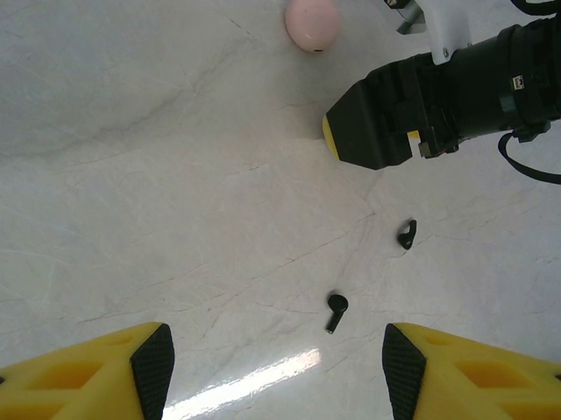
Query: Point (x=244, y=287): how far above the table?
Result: Approx. 0 in
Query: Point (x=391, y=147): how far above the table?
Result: Approx. 3 in
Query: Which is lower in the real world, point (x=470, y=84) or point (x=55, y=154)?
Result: Point (x=55, y=154)
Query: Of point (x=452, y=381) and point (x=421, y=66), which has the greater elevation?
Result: Point (x=452, y=381)
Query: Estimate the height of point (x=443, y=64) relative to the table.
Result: Approx. 4 in
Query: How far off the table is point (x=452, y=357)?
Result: Approx. 8 in
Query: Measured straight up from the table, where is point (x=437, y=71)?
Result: Approx. 4 in
